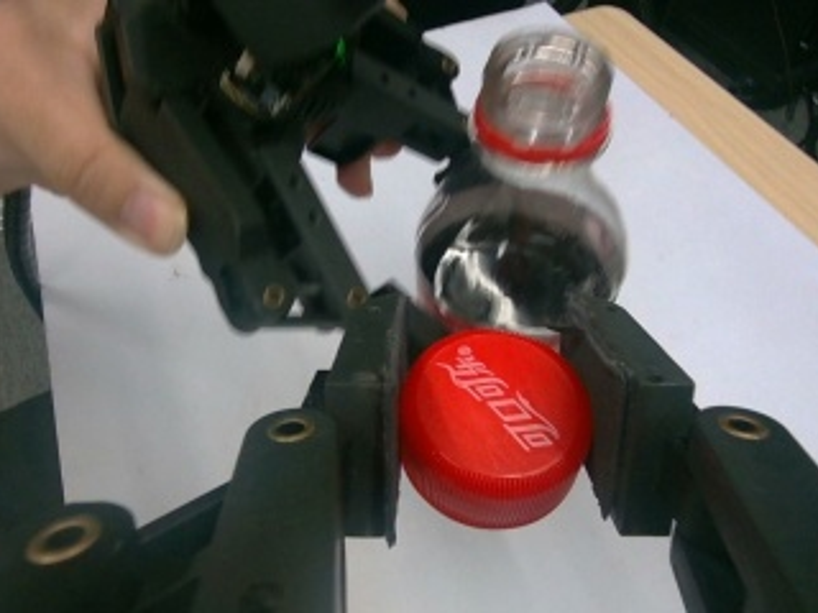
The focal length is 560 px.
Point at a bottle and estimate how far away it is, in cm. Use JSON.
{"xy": [522, 231], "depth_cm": 14.2}
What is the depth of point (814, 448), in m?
0.300
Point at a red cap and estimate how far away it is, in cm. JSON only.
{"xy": [494, 412], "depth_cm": 8.6}
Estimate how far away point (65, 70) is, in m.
0.145
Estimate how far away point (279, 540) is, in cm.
5.3
